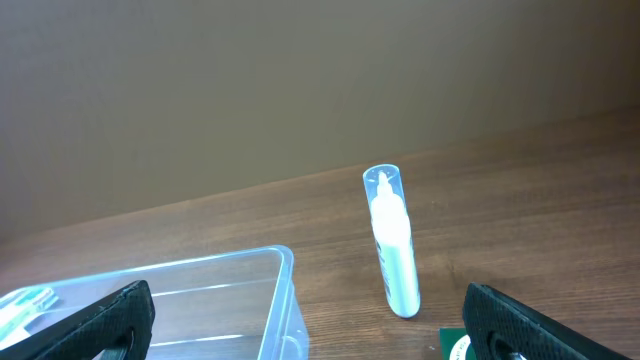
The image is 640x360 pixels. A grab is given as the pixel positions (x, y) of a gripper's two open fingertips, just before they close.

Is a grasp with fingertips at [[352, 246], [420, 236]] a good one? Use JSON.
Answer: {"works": false, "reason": "misses"}

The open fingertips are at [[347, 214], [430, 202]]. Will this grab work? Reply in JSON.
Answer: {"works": true}

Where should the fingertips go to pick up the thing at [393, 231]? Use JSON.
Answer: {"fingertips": [[356, 212], [419, 204]]}

